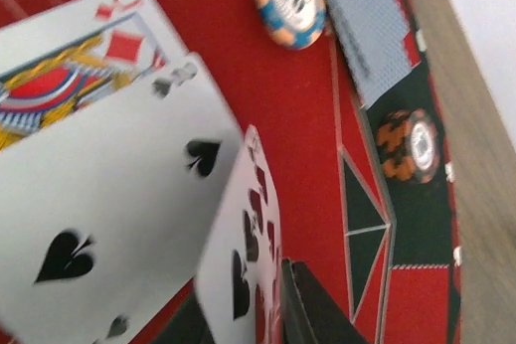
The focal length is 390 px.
> Before grasping the face-up card at pixel <81, 233>, should you move the gripper right? (yes/no)
no
> The face-up card at pixel <81, 233>: how far above or below the gripper axis, as the wrist camera sees it?
Around 8 millimeters up, I think.
